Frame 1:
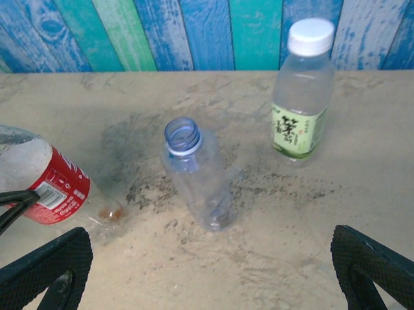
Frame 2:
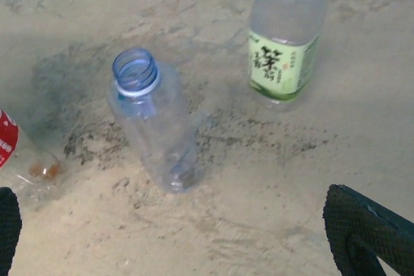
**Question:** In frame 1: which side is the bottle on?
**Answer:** right

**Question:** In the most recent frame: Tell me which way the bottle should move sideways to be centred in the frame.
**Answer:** left

